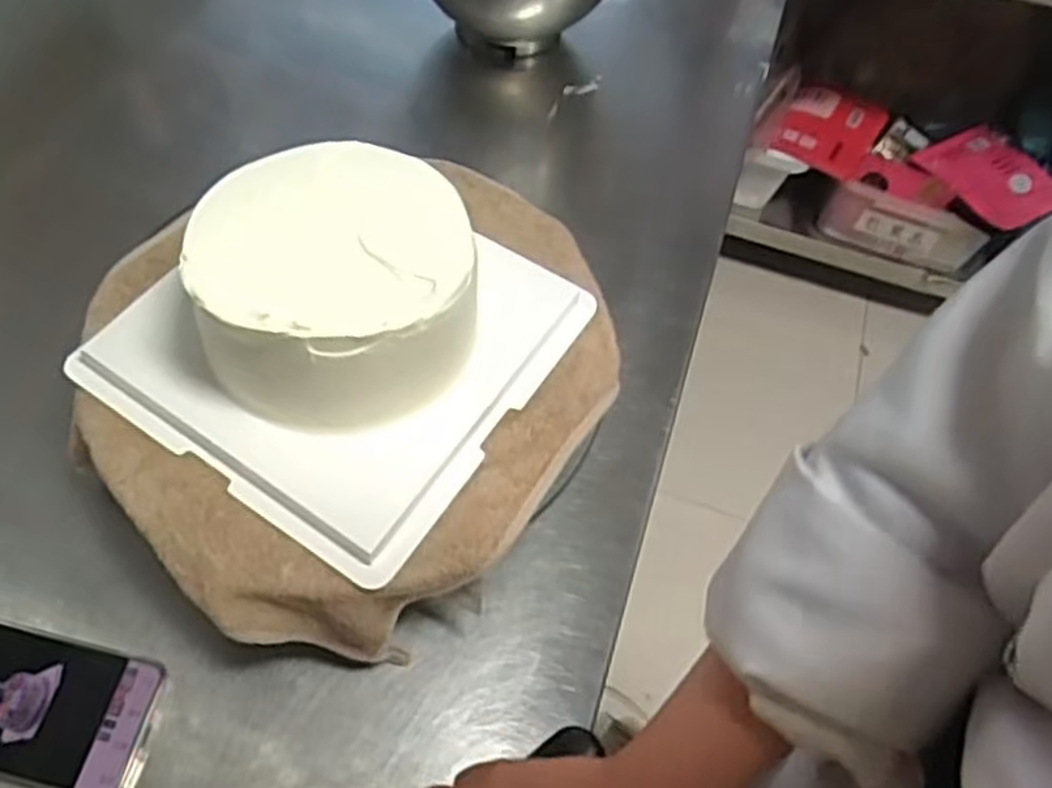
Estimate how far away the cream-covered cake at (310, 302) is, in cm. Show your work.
Edges: (180, 274), (478, 274)
Real size ≈ 16.4 cm
Size in pixels = 478 - 180 = 298 px
Focal length ≈ 860 px
Depth = focal length * real size / size in pixels = 860 * 16.4 / 298 = 47.3 cm
